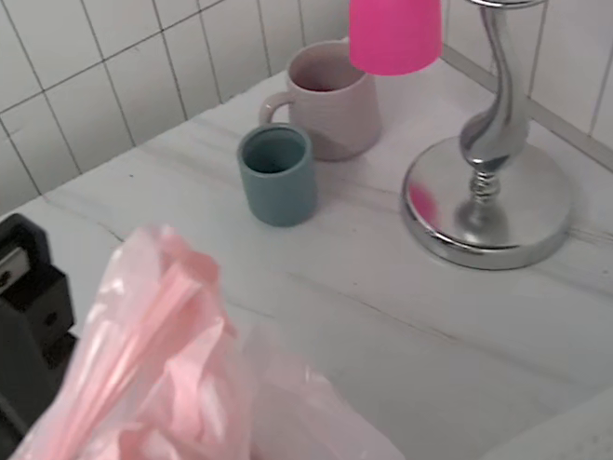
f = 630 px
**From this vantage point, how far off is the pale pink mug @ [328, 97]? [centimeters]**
The pale pink mug @ [328, 97] is at a depth of 64.6 cm.

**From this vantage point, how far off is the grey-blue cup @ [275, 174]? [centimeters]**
The grey-blue cup @ [275, 174] is at a depth of 59.9 cm.

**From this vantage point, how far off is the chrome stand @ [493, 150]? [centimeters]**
The chrome stand @ [493, 150] is at a depth of 57.7 cm.

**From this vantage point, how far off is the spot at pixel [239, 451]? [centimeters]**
The spot at pixel [239, 451] is at a depth of 9.8 cm.

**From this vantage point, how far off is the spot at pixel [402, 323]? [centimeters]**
The spot at pixel [402, 323] is at a depth of 58.1 cm.

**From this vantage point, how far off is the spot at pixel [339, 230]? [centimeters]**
The spot at pixel [339, 230] is at a depth of 64.9 cm.

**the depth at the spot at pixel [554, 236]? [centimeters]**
The range from the camera to the spot at pixel [554, 236] is 60.8 cm.

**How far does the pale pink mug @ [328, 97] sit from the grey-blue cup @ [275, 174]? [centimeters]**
Straight-line distance, the grey-blue cup @ [275, 174] to the pale pink mug @ [328, 97]: 10.4 cm.

